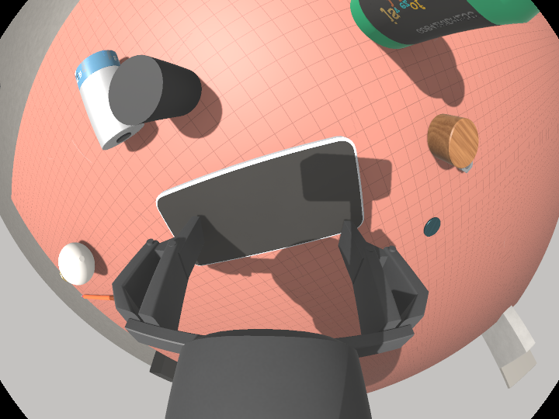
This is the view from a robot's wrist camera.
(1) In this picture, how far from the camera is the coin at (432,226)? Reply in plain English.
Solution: Somewhere near 153 mm.
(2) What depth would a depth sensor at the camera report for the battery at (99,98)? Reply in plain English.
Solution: Somewhere near 72 mm.
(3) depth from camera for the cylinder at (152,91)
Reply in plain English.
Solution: Maybe 62 mm.
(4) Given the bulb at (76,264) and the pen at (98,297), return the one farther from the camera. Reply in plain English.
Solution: The pen lies farther out.
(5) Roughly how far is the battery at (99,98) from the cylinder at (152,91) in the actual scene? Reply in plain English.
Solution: Looks like 54 mm.
